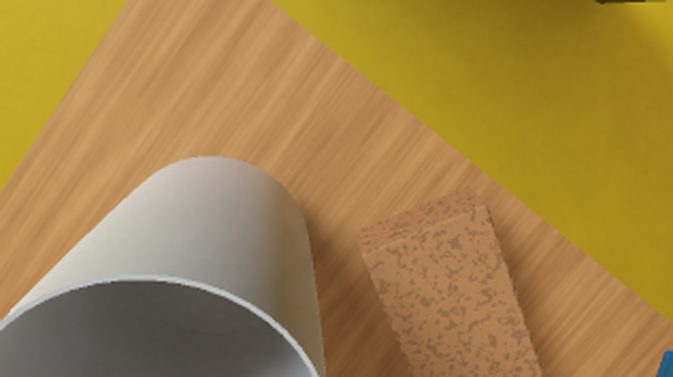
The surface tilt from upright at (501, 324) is 90 deg.
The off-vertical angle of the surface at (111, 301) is 2 deg.
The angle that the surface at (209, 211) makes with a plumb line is 1 deg.
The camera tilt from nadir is 14 deg.
